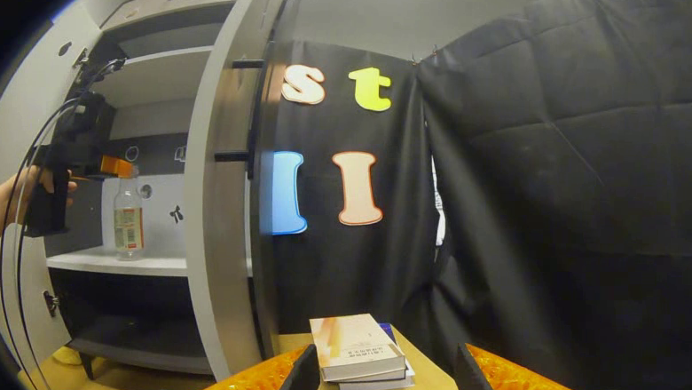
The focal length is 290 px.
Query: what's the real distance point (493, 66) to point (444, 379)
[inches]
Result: Roughly 43.4 inches.
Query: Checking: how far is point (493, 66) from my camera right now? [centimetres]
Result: That's 79.1 centimetres.
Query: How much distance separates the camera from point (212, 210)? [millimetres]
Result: Roughly 216 millimetres from the viewpoint.
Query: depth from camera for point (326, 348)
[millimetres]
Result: Roughly 526 millimetres.
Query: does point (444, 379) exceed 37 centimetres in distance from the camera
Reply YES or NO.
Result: YES
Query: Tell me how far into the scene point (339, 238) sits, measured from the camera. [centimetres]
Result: That's 92.1 centimetres.
